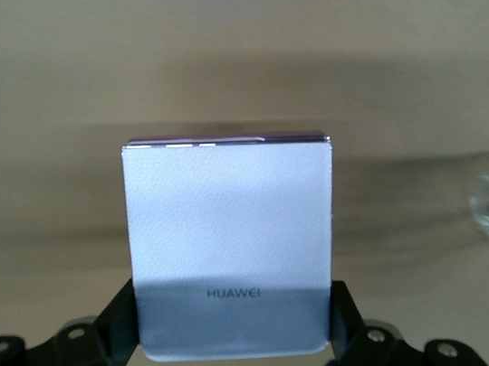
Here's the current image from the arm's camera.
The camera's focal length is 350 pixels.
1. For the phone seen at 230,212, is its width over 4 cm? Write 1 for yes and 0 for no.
1
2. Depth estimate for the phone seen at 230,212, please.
about 126 mm
